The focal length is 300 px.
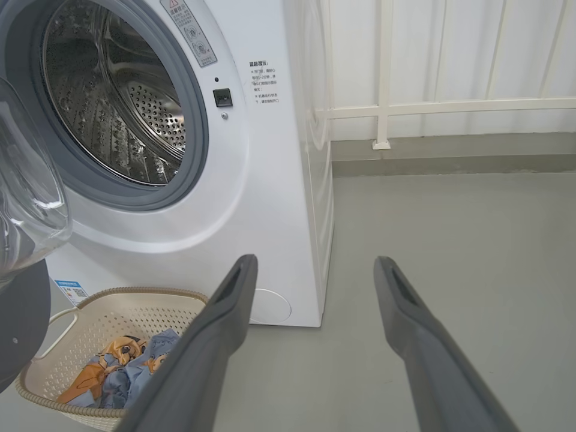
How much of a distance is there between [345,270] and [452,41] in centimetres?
89.5

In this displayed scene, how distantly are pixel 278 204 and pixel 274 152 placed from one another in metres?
0.08

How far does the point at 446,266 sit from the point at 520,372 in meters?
0.27

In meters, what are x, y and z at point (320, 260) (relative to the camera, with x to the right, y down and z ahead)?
(0.060, 0.083, 0.556)

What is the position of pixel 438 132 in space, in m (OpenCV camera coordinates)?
(0.635, -0.351, 1.221)

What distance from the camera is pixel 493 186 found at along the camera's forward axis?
3.185 feet

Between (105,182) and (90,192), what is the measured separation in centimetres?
3.0

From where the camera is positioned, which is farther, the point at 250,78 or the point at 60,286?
the point at 60,286

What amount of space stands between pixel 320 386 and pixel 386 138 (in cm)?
104.5

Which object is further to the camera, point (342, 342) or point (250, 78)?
point (342, 342)

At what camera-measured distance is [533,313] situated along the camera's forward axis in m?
0.55

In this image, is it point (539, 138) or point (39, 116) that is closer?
point (39, 116)

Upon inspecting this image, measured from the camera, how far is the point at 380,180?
1.11 meters

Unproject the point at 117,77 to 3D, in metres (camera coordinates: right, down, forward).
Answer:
(-0.380, -0.308, 0.674)

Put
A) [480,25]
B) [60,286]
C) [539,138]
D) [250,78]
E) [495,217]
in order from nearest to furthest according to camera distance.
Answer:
[250,78] < [60,286] < [495,217] < [480,25] < [539,138]

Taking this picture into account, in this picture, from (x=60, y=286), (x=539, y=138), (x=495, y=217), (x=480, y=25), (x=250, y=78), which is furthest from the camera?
(x=539, y=138)

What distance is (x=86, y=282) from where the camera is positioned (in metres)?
0.63

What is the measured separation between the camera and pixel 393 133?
124.5 centimetres

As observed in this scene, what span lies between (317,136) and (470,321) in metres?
0.46

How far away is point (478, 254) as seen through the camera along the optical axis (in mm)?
708

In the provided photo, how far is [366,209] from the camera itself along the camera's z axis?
95.9 cm

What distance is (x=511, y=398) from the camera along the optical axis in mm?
431

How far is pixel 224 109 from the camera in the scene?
38.4 centimetres
